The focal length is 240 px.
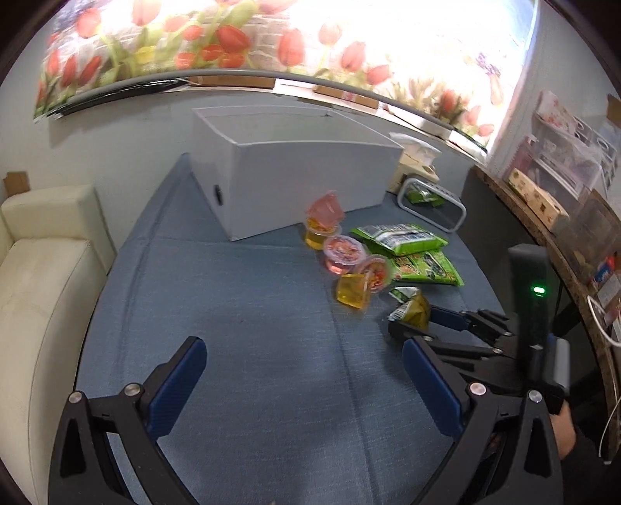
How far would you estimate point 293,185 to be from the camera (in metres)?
0.264

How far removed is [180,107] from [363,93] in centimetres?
44.9

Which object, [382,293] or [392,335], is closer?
[392,335]

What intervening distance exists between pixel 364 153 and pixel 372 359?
0.256 metres

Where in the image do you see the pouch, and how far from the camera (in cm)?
(411, 311), 21.2 cm

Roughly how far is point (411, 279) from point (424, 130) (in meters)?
0.591

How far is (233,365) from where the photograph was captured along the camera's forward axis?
0.590 feet

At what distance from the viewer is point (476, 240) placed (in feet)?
2.952

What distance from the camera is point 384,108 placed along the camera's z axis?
68.5 cm

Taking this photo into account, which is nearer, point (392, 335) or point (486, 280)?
point (392, 335)

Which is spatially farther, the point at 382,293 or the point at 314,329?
the point at 382,293

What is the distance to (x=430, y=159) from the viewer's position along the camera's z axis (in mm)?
431

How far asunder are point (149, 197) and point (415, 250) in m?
0.710

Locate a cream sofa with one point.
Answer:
(35, 280)

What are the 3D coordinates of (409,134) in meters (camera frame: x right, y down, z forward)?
(0.288, -0.375, 0.546)

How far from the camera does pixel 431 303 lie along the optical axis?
27.7 cm

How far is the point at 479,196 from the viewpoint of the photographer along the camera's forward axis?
71.6 centimetres

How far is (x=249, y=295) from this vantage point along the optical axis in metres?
0.230

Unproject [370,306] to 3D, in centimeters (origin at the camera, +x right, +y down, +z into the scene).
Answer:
(7.0, 4.1, 25.3)
